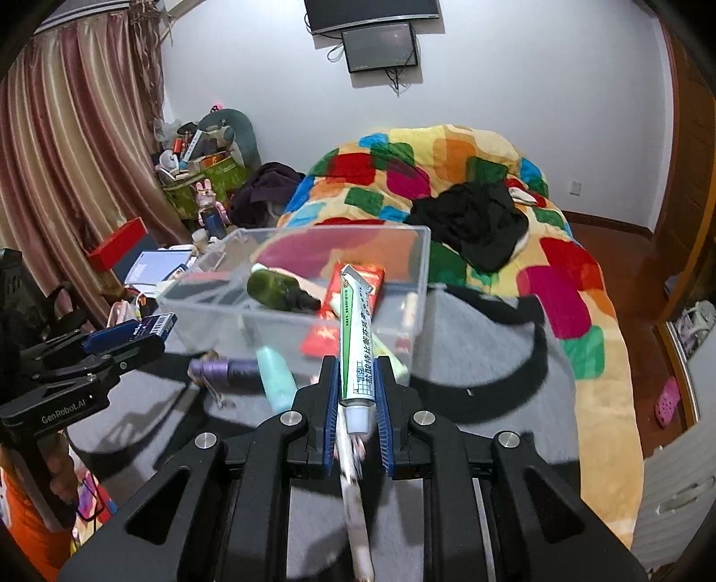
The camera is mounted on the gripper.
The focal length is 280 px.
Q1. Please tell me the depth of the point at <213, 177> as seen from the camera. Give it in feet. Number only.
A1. 4.8

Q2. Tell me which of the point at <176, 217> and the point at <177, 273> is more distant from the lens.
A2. point at <176, 217>

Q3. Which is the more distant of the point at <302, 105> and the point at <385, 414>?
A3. point at <302, 105>

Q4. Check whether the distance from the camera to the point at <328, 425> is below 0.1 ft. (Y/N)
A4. N

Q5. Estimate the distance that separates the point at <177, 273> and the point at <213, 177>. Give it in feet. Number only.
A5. 3.3

